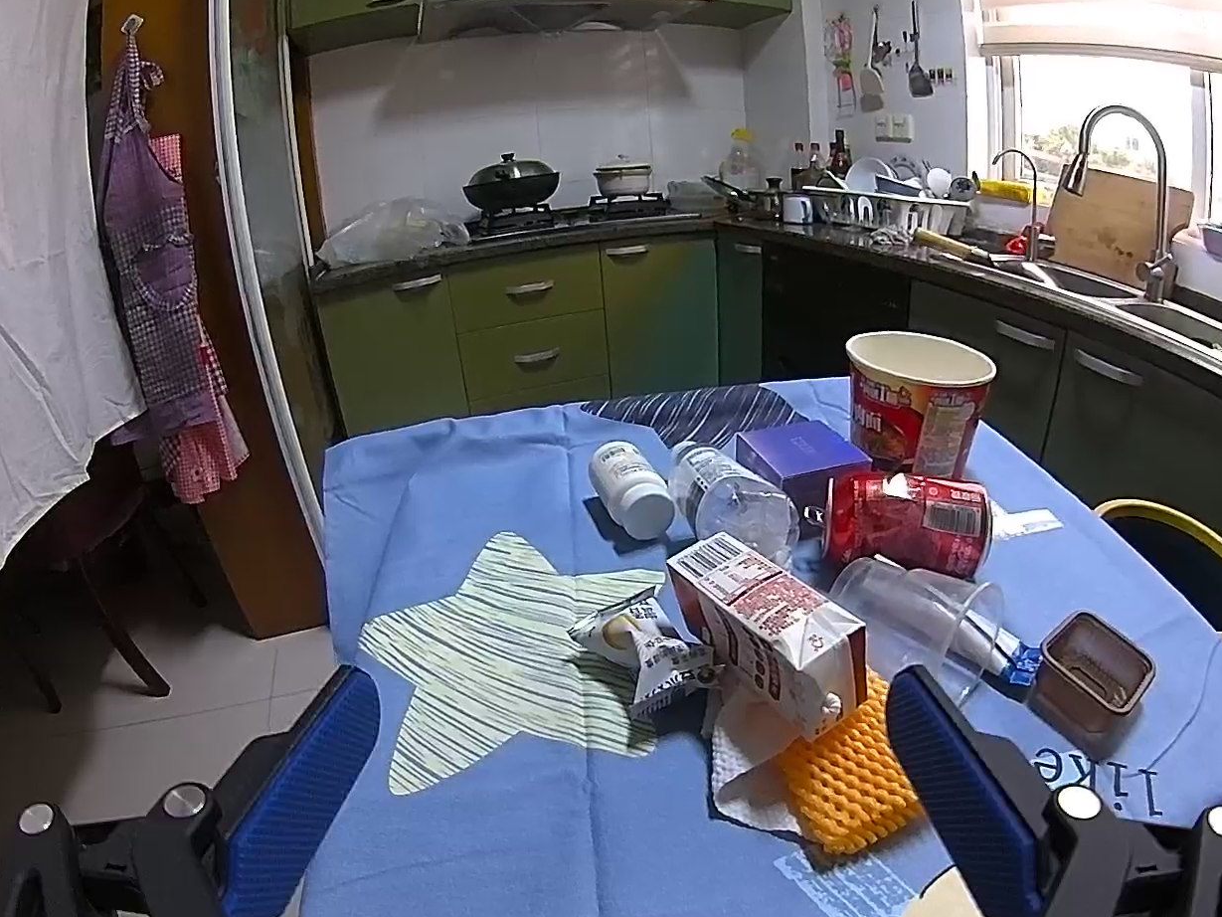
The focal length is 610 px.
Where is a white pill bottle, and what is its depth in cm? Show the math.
Location: (631, 489)
Endpoints: (609, 513), (654, 472)
Size in pixels = √((654 − 609)² + (513 − 472)²) = 61 px
Physical size ≈ 4.5 cm
Distance from the camera = focal length × physical size / size in pixels = 610 × 4.5 / 61 = 45.0 cm
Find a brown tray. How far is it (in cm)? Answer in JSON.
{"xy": [1096, 673], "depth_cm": 28.7}
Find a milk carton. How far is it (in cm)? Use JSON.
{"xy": [766, 639], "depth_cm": 25.7}
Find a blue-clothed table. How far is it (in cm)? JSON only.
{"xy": [487, 897], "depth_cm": 22.9}
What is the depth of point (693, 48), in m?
2.035
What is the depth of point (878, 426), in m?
0.475
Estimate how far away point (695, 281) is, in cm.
195.3
